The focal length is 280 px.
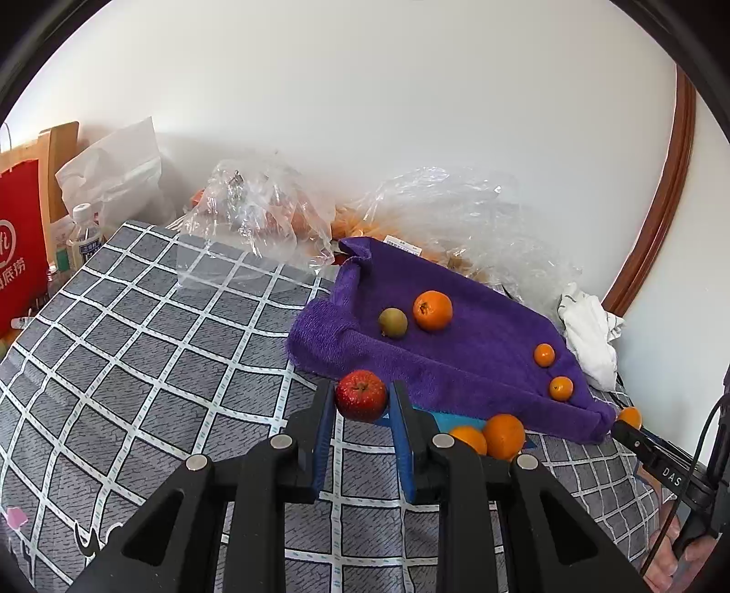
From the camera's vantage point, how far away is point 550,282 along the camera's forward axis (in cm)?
44.9

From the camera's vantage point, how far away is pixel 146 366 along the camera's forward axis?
0.150m

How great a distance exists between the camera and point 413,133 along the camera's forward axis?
1.277 feet

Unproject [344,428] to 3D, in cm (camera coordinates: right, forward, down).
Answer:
(-1.1, 17.8, 7.4)

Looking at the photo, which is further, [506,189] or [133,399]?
[506,189]

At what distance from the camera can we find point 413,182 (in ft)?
1.296

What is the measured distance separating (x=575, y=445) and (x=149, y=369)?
413 millimetres

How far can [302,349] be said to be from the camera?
7.71 inches

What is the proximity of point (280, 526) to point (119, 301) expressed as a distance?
234 millimetres

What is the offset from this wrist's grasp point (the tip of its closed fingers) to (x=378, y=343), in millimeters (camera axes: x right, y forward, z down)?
(12, 68, -16)

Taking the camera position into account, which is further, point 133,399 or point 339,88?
point 339,88

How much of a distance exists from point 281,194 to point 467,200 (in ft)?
0.961

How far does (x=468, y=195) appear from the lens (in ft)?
1.290

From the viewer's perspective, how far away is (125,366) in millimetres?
140

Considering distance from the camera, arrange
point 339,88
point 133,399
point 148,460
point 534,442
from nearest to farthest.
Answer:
point 148,460 < point 133,399 < point 534,442 < point 339,88

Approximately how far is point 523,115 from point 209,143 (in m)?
0.577

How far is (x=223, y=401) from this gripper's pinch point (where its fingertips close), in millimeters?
94

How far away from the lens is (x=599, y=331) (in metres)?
0.351

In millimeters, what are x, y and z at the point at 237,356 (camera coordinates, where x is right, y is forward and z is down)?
(-91, 191, 29)

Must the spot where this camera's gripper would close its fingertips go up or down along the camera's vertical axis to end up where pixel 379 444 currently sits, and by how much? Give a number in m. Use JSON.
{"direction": "down", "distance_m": 0.051}

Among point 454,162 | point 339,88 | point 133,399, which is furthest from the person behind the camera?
point 454,162

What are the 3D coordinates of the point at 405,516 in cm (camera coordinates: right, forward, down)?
(2.7, 13.7, 12.0)

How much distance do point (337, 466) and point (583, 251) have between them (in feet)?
2.219

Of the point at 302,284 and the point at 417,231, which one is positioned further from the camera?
the point at 417,231

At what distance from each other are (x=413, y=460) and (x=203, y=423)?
13.3 cm

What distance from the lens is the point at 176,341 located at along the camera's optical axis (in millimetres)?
176

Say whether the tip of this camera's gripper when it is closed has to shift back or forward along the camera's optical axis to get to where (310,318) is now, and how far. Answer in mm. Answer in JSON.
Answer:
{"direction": "forward", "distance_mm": 63}
